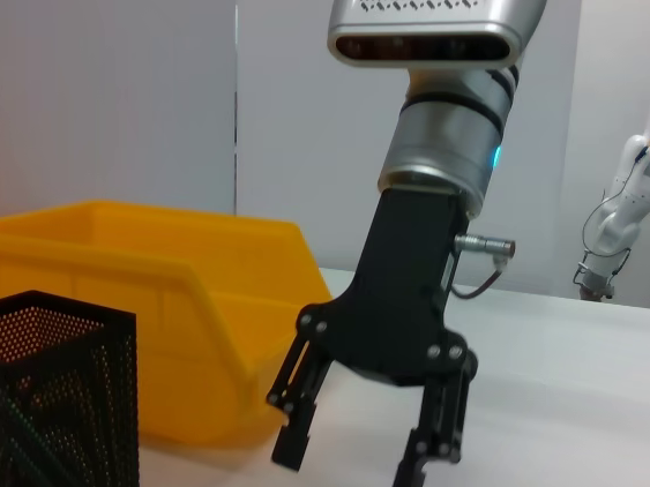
**Question:** For this image, is the camera closer to the pen holder at (49, 402) or not, when compared with the point at (633, 64)?
**Answer:** yes

**Question:** depth of the point at (170, 436)
Measure in mm.
**Answer:** approx. 436 millimeters

**Question:** I'd like the distance from the camera to the point at (411, 192). Measure in mm.
**Answer:** approx. 349 millimeters

**Question:** How far is the point at (637, 37) from me, looking through this camera (mm)?
**Answer:** approx. 2356 millimeters

**Question:** Give me the range from the camera to the point at (368, 147). Measure in mm.
**Answer:** approx. 871 millimeters

